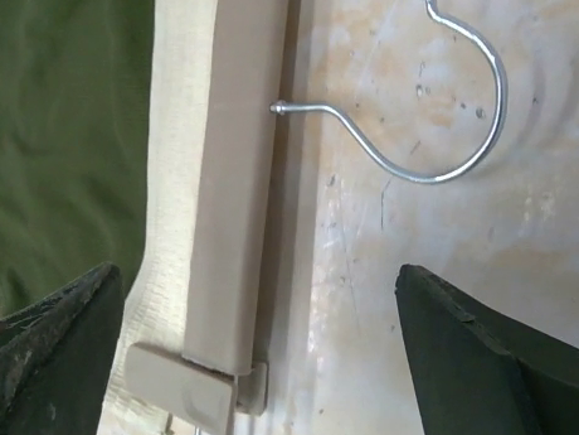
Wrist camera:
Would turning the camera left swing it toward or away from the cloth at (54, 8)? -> toward
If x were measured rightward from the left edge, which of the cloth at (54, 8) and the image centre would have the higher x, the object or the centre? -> the centre
